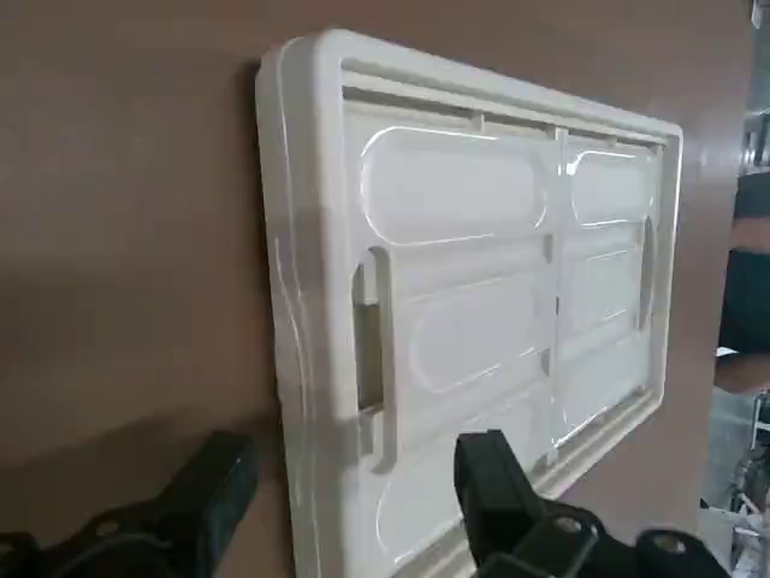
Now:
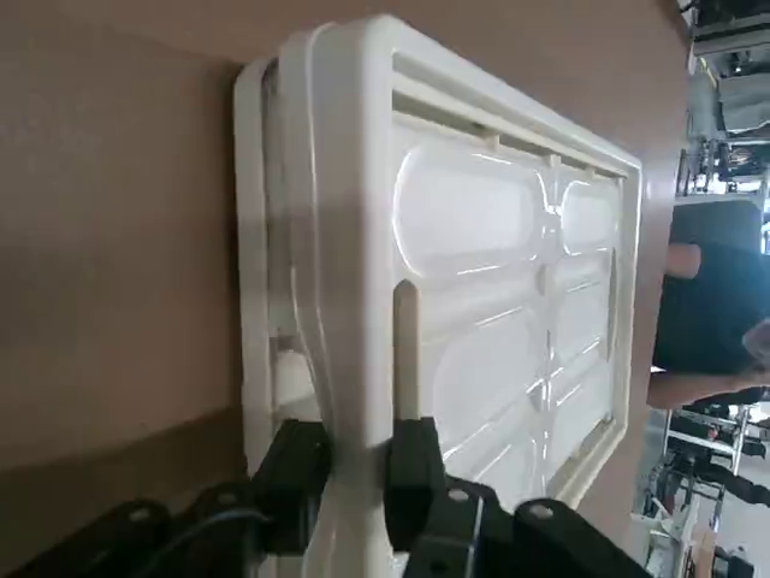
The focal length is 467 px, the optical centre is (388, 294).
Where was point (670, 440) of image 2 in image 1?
[760, 432]
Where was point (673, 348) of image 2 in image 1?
[744, 329]
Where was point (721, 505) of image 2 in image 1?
out of view
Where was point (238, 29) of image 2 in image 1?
[258, 32]
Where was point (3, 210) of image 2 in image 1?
[77, 194]
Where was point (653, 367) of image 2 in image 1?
[722, 349]
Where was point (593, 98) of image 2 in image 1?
[629, 66]
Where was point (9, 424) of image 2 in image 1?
[89, 364]
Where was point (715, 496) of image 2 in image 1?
out of view
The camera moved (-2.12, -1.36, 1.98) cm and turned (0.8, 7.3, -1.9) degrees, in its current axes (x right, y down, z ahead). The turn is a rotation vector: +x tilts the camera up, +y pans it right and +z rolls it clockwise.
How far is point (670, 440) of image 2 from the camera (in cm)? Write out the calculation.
In image 1: (760, 432)
Lens distortion: small
With the camera's turn undone = (760, 432) rotated by (-0.8, -7.3, 1.9) degrees = (668, 437)
Parallax in y = 437 - 440 = -3 px, too small to triangulate
Estimated depth: about 587.1 cm
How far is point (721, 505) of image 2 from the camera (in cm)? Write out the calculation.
In image 1: out of view, so can't triangulate
Estimated depth: about 529.5 cm
